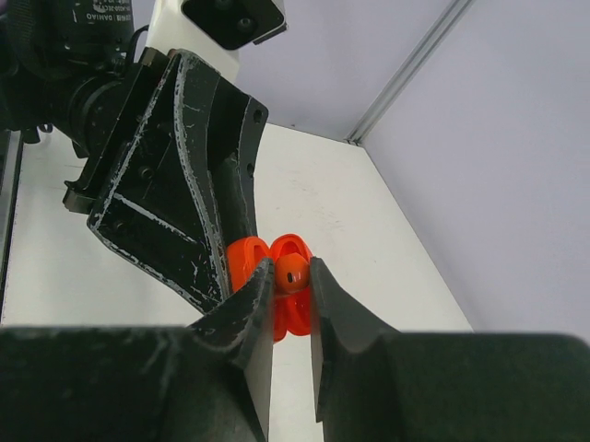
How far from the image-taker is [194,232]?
16.6 cm

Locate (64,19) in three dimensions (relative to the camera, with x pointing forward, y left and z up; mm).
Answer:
(197, 129, 113)

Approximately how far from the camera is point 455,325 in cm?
65.4

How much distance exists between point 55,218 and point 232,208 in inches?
12.37

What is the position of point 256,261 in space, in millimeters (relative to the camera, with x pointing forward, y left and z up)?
(168, 19, -18)

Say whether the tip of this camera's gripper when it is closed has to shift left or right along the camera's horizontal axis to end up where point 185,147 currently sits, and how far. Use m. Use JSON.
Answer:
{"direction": "left", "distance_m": 0.049}

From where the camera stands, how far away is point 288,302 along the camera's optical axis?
5.82 inches

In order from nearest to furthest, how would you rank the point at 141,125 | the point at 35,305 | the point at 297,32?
1. the point at 141,125
2. the point at 35,305
3. the point at 297,32

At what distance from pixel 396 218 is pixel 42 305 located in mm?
652

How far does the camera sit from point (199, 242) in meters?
0.16

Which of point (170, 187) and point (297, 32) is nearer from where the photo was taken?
point (170, 187)

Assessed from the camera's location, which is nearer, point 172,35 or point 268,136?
point 172,35

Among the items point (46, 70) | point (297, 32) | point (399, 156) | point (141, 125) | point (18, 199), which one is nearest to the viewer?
point (141, 125)

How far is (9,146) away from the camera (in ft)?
1.37

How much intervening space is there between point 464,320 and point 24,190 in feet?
2.36

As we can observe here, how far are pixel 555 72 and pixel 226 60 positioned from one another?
64.9cm

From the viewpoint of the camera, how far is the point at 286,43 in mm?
726

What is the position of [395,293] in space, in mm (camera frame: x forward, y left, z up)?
(622, -171, -121)

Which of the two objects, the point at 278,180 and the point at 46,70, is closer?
the point at 46,70

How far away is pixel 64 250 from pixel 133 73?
0.934 feet

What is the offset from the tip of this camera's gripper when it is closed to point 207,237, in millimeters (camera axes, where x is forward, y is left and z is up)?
(11, 38, 12)

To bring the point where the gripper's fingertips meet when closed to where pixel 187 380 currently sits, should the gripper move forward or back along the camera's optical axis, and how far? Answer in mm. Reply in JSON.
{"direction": "back", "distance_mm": 114}

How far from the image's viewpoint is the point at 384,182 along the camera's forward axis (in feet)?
2.87

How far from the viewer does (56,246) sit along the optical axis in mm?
379

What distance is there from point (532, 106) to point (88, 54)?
0.69m

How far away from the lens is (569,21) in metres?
0.59

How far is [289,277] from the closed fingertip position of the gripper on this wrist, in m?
0.008
